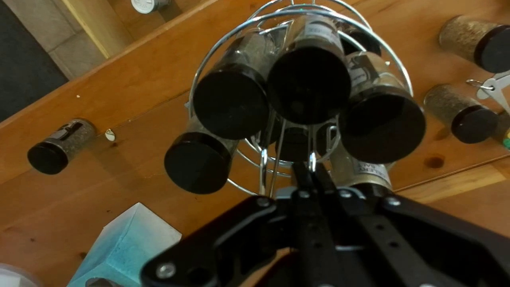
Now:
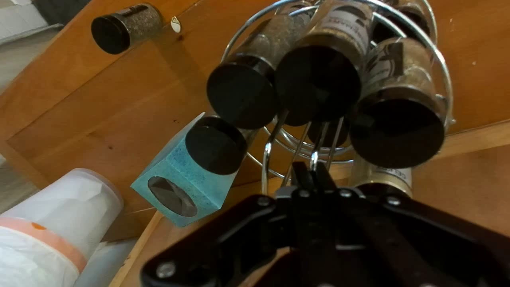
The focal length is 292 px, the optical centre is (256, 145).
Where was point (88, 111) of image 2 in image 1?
[7, 207]
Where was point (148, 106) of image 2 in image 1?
[79, 199]
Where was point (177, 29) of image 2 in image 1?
[111, 139]
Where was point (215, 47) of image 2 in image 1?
[148, 151]
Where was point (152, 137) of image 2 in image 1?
[83, 227]
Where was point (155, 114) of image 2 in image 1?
[87, 207]
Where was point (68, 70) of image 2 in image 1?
out of view
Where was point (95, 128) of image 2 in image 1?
[14, 223]
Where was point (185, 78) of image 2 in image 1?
[119, 176]
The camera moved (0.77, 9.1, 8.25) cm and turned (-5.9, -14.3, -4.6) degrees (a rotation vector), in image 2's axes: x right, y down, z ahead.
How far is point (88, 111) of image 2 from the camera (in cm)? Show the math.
In image 1: (7, 207)
Lens distortion: small
With the camera's turn undone = (7, 207) rotated by (5.9, 14.3, 4.6) degrees = (112, 155)
Parallax in y = 155 − 111 = 44 px
Pixels from centre = 155 − 145 = 10 px
Depth = (focal length × move down − pixels from centre × move ahead) / parallax = (292 × 9.1 − 10 × 8.25) / 44 = (2657.2 − 82.5) / 44 = 2574.7 / 44 = 58.5 cm
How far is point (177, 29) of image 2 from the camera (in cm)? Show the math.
In image 1: (111, 139)
Lens distortion: small
With the camera's turn undone = (111, 139) rotated by (5.9, 14.3, 4.6) degrees = (194, 102)
Parallax in y = 102 − 29 = 73 px
Pixels from centre = 102 − 145 = -43 px
Depth = (focal length × move down − pixels from centre × move ahead) / parallax = (292 × 9.1 − (-43) × 8.25) / 73 = (2657.2 − (-354.75)) / 73 = 3011.95 / 73 = 41.3 cm
